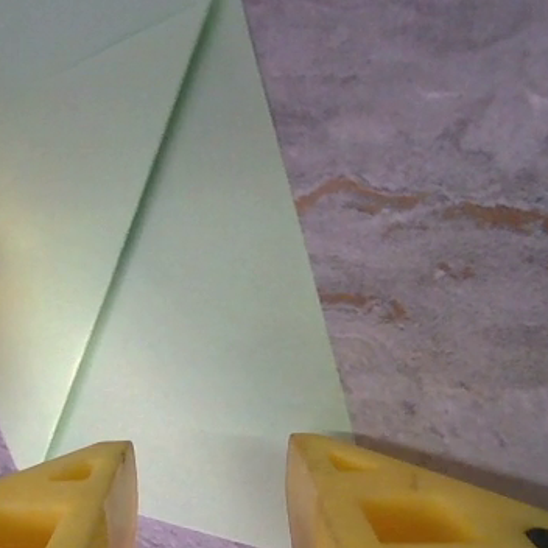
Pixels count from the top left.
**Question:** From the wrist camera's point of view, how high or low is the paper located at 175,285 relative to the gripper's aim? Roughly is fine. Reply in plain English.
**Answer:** Move 2 centimetres up.

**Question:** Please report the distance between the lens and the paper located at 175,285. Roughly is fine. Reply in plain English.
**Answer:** 11 centimetres, roughly.

